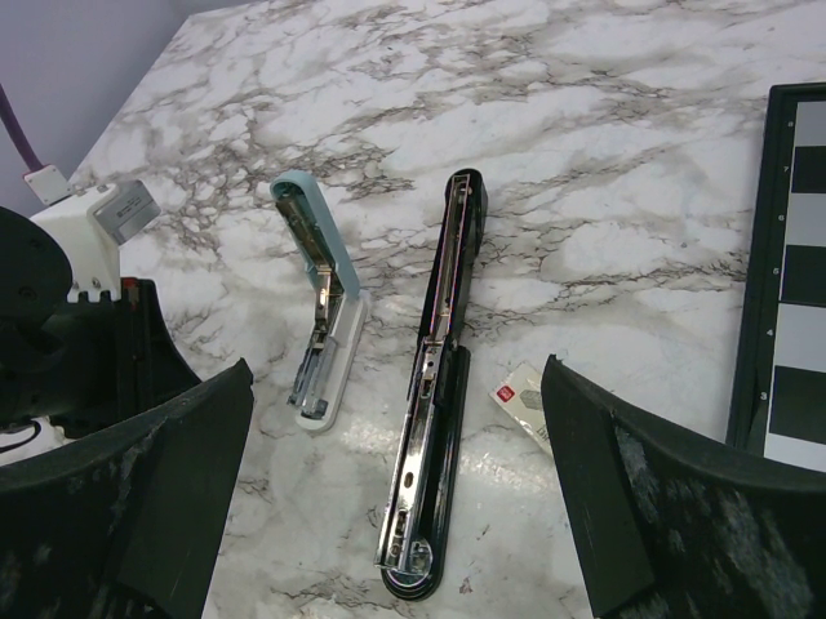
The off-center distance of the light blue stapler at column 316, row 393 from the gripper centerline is 6.1 cm left.
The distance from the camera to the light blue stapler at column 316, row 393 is 34.5 cm.
